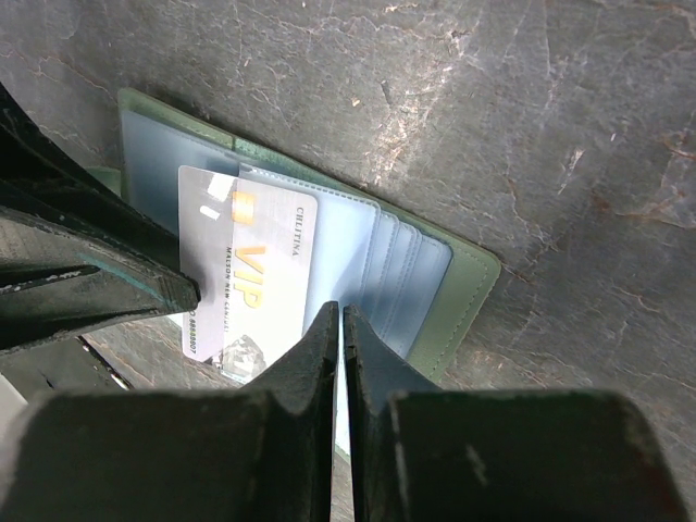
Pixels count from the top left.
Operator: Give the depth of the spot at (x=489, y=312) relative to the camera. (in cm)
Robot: 13.5 cm, roughly.
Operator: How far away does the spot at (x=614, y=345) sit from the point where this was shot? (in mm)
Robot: I'd estimate 121 mm.
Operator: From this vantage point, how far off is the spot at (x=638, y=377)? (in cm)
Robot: Around 12.1 cm.
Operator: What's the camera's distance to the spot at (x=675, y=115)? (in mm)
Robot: Around 98 mm.
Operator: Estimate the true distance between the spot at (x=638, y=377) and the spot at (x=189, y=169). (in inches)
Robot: It's about 6.2 in.
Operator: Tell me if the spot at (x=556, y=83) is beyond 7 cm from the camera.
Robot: yep
